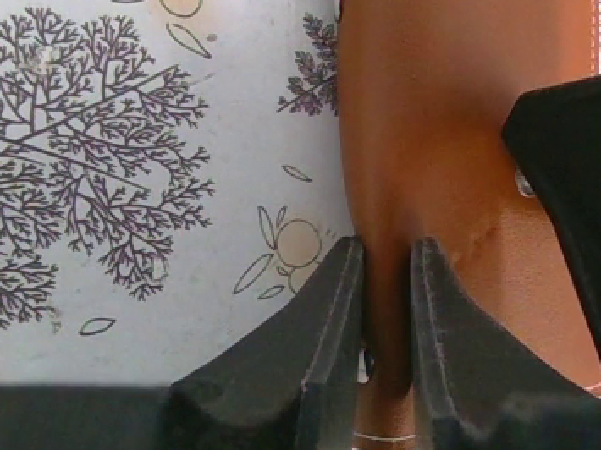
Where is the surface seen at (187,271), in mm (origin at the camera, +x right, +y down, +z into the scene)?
(-20, 8, 137)

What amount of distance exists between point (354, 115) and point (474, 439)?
0.11 metres

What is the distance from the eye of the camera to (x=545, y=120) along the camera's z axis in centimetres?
13.9

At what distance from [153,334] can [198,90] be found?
45 mm

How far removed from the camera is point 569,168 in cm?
13.3

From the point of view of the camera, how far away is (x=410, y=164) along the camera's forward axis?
0.14m

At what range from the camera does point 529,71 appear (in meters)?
0.16

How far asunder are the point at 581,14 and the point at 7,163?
130mm

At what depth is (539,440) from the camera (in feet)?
0.11

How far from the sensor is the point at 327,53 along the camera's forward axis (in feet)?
0.50

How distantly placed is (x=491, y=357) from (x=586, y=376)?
96 mm

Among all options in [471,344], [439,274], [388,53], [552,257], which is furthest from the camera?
[552,257]

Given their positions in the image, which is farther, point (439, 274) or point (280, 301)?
point (280, 301)

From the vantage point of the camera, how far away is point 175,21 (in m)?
0.14

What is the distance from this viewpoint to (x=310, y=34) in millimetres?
151

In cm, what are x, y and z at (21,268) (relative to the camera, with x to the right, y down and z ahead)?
(-4.4, 0.7, 12.4)

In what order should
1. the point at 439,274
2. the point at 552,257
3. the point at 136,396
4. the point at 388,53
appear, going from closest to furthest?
1. the point at 136,396
2. the point at 439,274
3. the point at 388,53
4. the point at 552,257

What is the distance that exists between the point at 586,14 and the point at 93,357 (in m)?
0.13

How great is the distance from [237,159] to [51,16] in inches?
1.61

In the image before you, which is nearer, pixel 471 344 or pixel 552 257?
pixel 471 344

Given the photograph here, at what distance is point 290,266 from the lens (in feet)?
0.48

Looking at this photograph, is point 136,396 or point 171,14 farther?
point 171,14

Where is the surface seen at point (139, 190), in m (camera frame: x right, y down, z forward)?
(-0.028, -0.006, 0.133)
